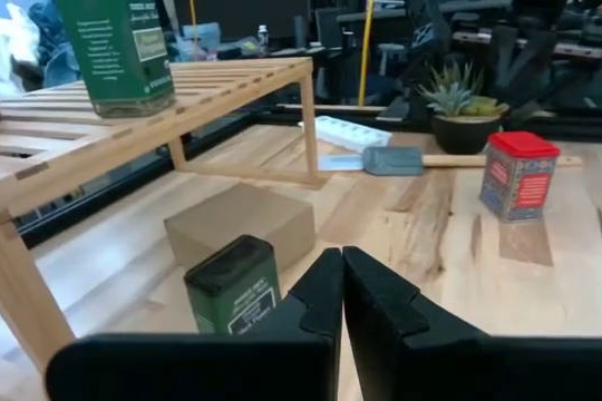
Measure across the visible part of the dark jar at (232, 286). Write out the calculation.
Actual span ≈ 6.4 cm
Endpoints: (189, 297), (278, 275)
Span in the image = √((278 - 189)² + (297 - 275)²) = 92 px
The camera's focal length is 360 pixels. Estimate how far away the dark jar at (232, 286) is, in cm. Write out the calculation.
Distance from the camera = focal length × actual span / span in the image = 360 × 6.4 / 92 = 25.0 cm
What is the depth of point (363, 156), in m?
0.581
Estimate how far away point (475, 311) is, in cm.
29.4
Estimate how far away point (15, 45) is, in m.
1.247
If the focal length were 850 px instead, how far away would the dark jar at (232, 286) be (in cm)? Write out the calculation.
Distance from the camera = focal length × actual span / span in the image = 850 × 6.4 / 92 = 59.1 cm
